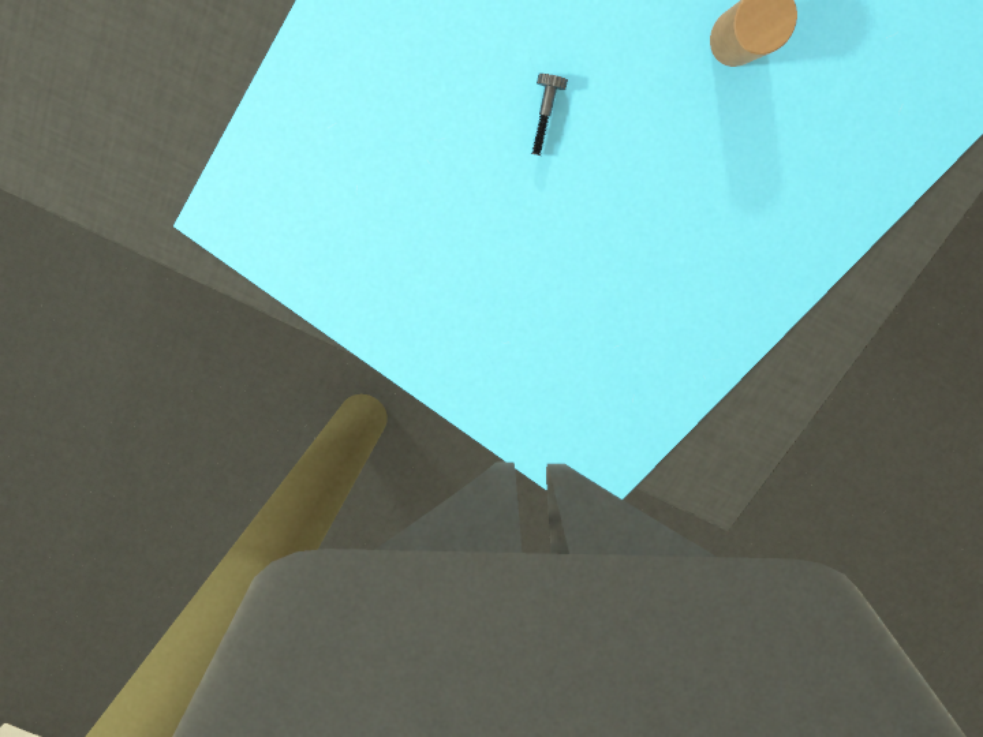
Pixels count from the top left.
> hmm, point column 290, row 300... left of my hand or right?
left
> hmm, the cylinder... left of my hand or right?
right
> hmm, point column 380, row 32... left of my hand or right?
left
